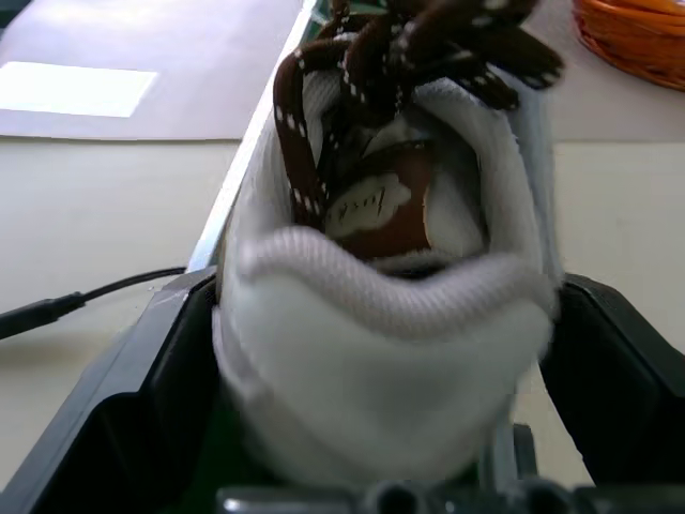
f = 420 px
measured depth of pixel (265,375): 6.2 centimetres
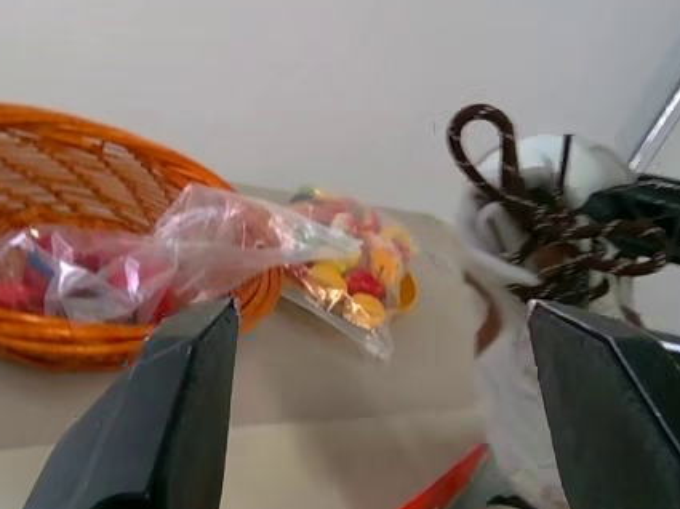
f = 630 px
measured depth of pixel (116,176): 49.3 centimetres
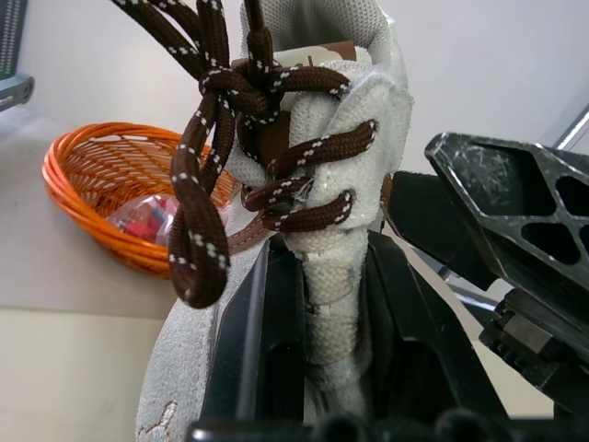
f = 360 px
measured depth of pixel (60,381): 23.9 centimetres
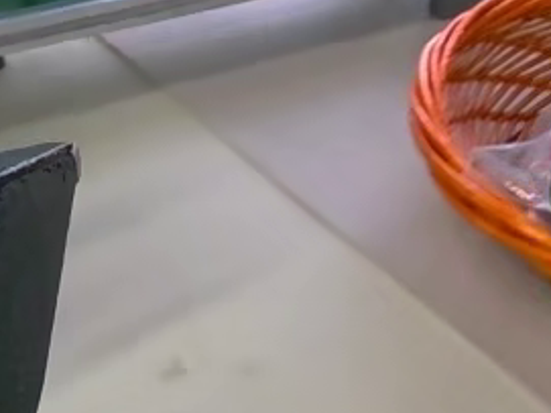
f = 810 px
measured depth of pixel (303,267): 37.6 centimetres
